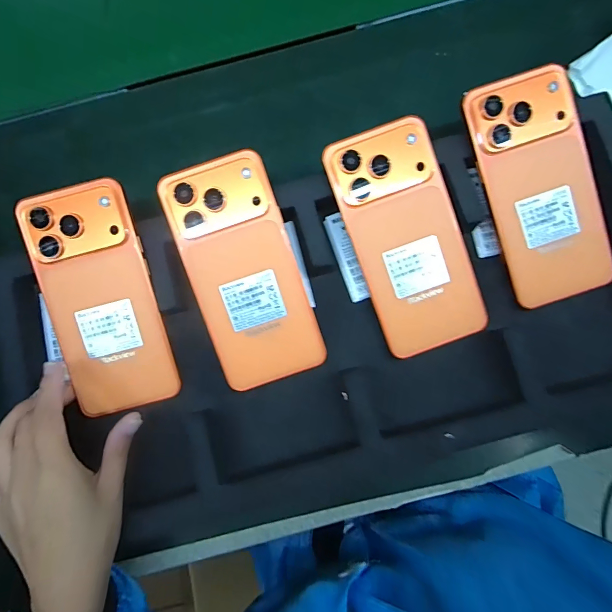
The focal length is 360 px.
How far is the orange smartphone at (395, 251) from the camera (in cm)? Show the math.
Edges: (367, 130), (444, 345)
True size across the line of sight: about 16.5 cm
Size in the image = sqrt((444 - 367)^2 + (345 - 130)^2) = 228 px
Distance from the camera = focal length * true size / size in the image = 360 * 16.5 / 228 = 26.1 cm
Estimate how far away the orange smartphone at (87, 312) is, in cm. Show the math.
Edges: (64, 188), (138, 407)
True size across the line of sight: about 16.6 cm
Size in the image = sqrt((138 - 64)^2 + (407 - 188)^2) = 231 px
Distance from the camera = focal length * true size / size in the image = 360 * 16.6 / 231 = 25.9 cm
